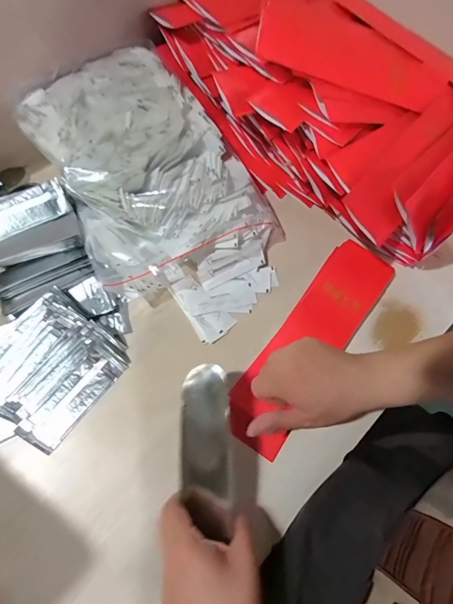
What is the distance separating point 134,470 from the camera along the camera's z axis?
369 millimetres

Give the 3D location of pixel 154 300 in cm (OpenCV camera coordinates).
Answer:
(-9.7, -0.1, 44.2)

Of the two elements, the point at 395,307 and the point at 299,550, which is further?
the point at 395,307

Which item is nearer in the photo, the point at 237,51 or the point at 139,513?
the point at 139,513

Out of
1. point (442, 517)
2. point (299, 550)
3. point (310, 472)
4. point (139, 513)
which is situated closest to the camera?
point (442, 517)

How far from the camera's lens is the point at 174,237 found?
0.43 meters

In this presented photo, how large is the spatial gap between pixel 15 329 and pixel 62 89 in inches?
12.68

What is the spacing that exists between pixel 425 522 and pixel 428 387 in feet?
0.38

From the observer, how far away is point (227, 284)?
44.4 centimetres

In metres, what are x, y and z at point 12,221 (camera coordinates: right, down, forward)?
(-0.274, -0.103, 0.425)

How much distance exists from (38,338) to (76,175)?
0.20 metres

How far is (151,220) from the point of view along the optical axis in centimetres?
42.6

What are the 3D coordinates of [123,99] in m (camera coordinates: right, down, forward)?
(-0.138, -0.271, 0.447)

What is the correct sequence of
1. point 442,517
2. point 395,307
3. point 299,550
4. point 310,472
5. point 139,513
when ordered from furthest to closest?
point 395,307
point 310,472
point 139,513
point 299,550
point 442,517

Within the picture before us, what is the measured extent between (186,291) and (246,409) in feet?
0.55

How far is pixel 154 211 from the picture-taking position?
424 millimetres

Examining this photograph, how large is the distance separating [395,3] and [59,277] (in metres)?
0.63

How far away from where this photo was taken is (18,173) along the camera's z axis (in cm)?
50.1

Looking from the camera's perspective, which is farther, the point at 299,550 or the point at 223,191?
the point at 223,191

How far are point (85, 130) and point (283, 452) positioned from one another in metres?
0.48

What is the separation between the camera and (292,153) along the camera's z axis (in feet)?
1.51

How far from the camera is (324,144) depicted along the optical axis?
0.42 metres

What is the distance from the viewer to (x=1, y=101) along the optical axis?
1.535 ft
